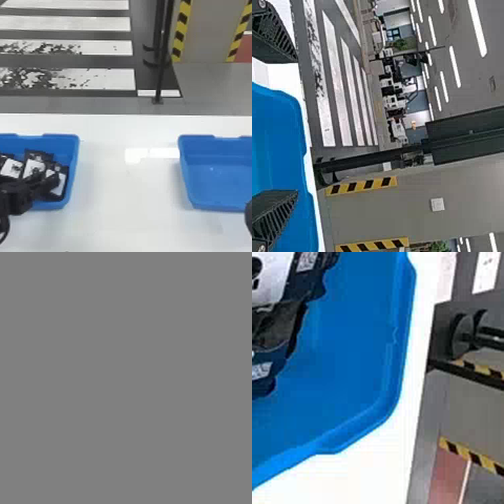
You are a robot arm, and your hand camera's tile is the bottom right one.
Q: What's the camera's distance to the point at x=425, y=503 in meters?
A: 2.97 meters.
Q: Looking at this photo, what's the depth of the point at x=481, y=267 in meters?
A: 2.41 meters.
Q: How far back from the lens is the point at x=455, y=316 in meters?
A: 2.32 meters.
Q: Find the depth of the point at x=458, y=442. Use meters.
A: 2.65 meters.
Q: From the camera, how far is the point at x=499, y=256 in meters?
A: 2.63 meters.
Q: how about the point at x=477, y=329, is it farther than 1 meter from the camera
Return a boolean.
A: True
